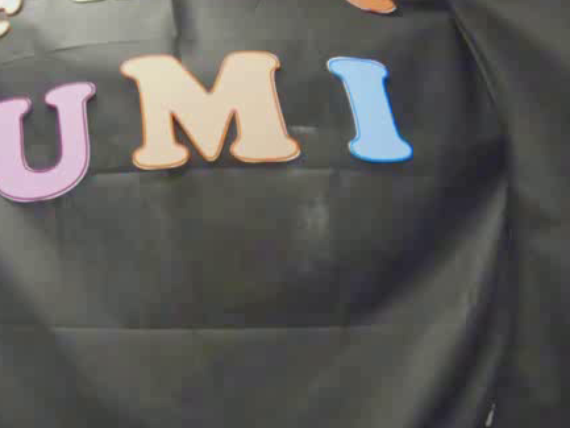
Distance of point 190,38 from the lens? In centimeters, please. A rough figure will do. I'd estimate 93 centimeters.
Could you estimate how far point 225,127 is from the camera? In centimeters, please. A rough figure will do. It's about 89 centimeters away.
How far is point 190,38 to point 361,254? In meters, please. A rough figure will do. Estimated: 0.66 meters.
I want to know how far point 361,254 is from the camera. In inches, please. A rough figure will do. Depth: 36 inches.
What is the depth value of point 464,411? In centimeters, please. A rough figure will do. Point 464,411 sits about 88 centimeters away.
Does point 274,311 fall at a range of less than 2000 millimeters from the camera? Yes
